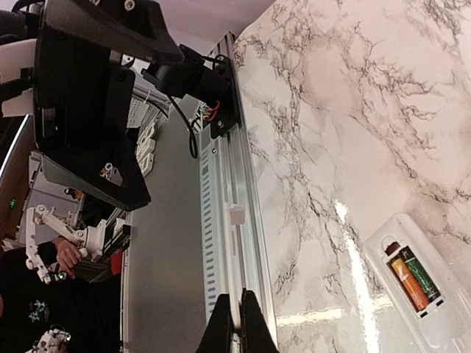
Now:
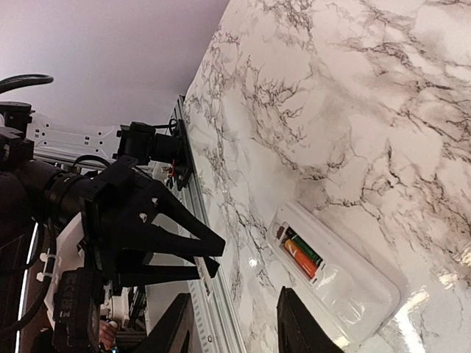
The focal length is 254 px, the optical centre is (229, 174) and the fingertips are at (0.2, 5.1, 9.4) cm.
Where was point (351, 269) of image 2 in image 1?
[467, 313]
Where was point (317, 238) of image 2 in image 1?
[437, 269]
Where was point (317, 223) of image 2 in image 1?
[434, 251]
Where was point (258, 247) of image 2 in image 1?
[335, 246]
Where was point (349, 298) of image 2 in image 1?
[458, 340]
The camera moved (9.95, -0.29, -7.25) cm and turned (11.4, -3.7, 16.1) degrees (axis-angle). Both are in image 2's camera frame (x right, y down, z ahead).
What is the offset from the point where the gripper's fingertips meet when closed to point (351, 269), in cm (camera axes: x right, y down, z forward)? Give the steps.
In image 1: (467, 313)
Lens distortion: too large to triangulate
Depth: about 14.2 cm
Right of the camera: about 7.8 cm
Down from the camera: about 6.0 cm
Offset = (right, down, depth) - fingertips = (7.8, 6.0, 14.2) - (0.2, 5.1, 9.4) = (7.6, 0.9, 4.8) cm
Between the fingers? no
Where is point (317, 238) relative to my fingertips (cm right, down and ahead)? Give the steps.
In image 1: (437, 269)
Lens distortion: too large to triangulate
Depth: about 17.5 cm
Right of the camera: about 6.4 cm
Down from the camera: about 4.7 cm
Offset = (right, down, depth) - fingertips = (6.4, 4.7, 17.5) - (0.2, 5.1, 9.4) = (6.2, -0.4, 8.1) cm
Between the fingers? no
